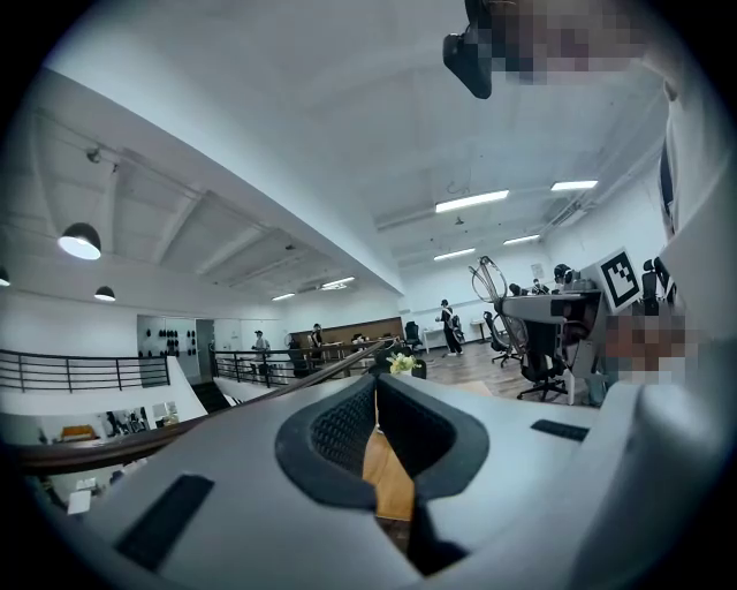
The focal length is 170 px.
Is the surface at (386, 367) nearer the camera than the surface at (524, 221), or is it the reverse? the surface at (386, 367)
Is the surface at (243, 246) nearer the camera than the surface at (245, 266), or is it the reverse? the surface at (243, 246)
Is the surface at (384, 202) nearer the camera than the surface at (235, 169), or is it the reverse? the surface at (235, 169)
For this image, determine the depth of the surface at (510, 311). 0.2 m
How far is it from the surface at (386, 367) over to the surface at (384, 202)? 3.2 m
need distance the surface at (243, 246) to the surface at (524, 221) 8.5 m
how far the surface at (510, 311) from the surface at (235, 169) 1.3 m
